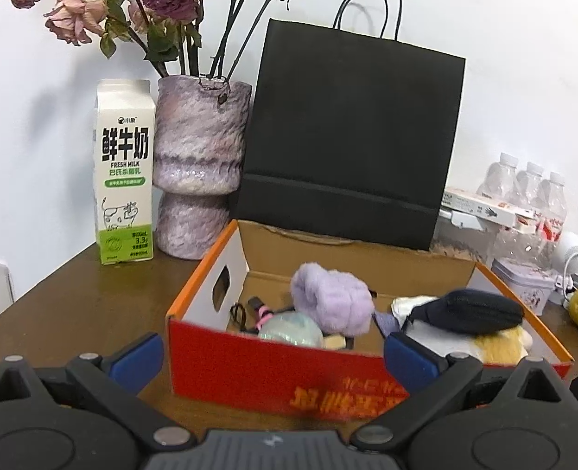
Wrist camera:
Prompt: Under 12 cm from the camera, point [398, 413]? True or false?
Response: True.

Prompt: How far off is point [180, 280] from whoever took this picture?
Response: 40.1 cm.

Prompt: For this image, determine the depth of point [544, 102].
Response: 46.6 cm.

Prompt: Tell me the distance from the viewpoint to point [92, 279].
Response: 36.2 cm.

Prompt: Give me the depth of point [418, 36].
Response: 45.5 cm.

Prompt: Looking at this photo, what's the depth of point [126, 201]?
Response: 39.3 cm.

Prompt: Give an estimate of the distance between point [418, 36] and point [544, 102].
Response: 26.7 cm.

